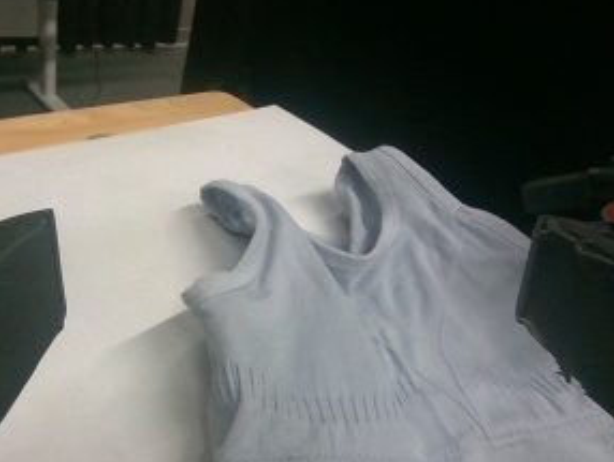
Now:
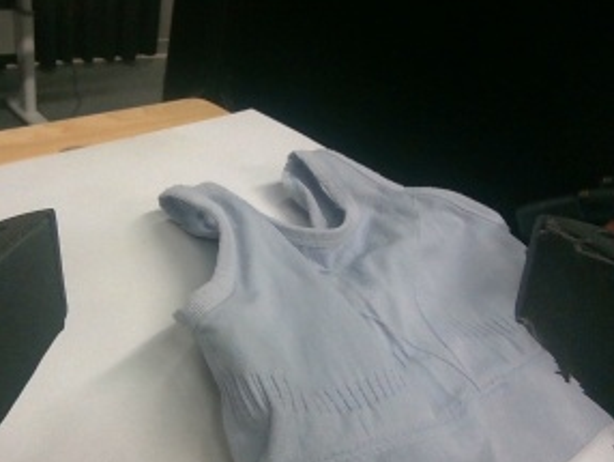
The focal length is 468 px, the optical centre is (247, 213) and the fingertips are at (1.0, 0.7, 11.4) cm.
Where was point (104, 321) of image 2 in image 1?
[129, 303]
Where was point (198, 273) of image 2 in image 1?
[223, 267]
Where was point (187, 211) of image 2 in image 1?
[228, 207]
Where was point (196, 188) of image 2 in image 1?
[240, 185]
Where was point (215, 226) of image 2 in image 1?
[251, 224]
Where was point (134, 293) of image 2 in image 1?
[161, 280]
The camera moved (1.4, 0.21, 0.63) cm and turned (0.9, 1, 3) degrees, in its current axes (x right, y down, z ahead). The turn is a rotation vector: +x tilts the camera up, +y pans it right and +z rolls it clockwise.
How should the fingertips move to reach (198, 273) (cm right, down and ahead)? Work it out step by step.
Same point in image 1: (223, 267)
Lens distortion: small
With the camera's turn undone = (223, 267) rotated by (-0.9, -1, -3) degrees = (218, 276)
Shift in x = 218 - 198 = 20 px
Pixels from centre = 218 - 247 = -29 px
Depth = (focal length * move right - pixels from centre * move ahead) / shift = (468 * 1.4 - (-29) * 0.63) / 20 = (655.2 - (-18.27)) / 20 = 673.47 / 20 = 33.7 cm
Right of the camera = (x - centre x) * depth / focal length = (198 - 247) * 33.7 / 468 = -3.5 cm
Down from the camera = (y - centre y) * depth / focal length = (273 - 213) * 33.7 / 468 = 4.3 cm
From the fingertips = (right, down, depth) - fingertips = (-3.5, 4.3, 33.7) - (1.0, 0.7, 11.4) = (-4.5, 3.6, 22.3) cm
Would the fingertips close on that exact spot? no
